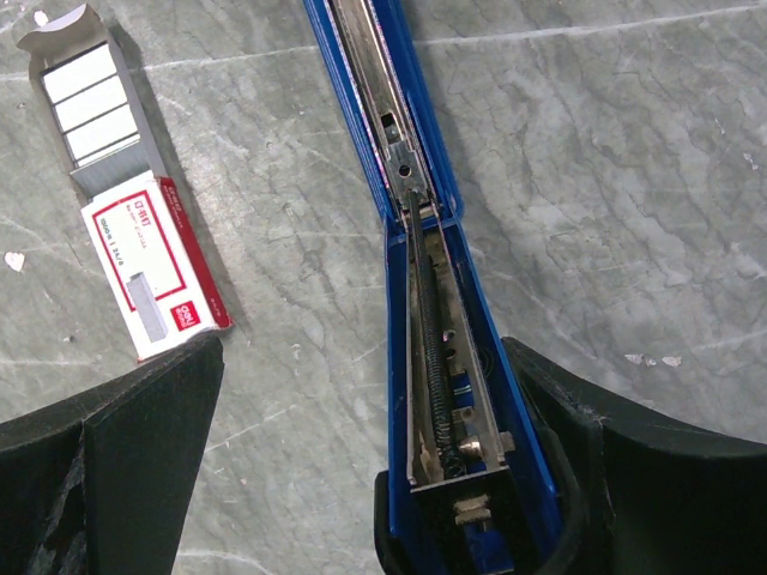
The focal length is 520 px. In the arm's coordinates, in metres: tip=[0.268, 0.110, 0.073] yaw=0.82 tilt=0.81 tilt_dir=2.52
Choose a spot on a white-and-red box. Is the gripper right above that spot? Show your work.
White-and-red box: pixel (134, 216)
Where the gripper would land: (384, 318)
Error right in the picture ≈ -0.097 m
Error up in the picture ≈ 0.042 m
Picture right, in the arm's axes = (cos(yaw), sin(yaw)) = (cos(0.82), sin(0.82)) = (0.682, 0.731)
Picture up, in the arm's axes = (-sin(yaw), cos(yaw)) = (-0.731, 0.682)
Move = error right × picture right + error up × picture up = -0.097 × (0.682, 0.731) + 0.042 × (-0.731, 0.682) = (-0.097, -0.042) m
Target = tip + move = (0.268, 0.110) + (-0.097, -0.042) = (0.171, 0.068) m
Distance to move = √((-0.097)² + (-0.042)²) = 0.106 m
Lined up (within 0.02 m)? 0.106 ≥ 0.02, so no
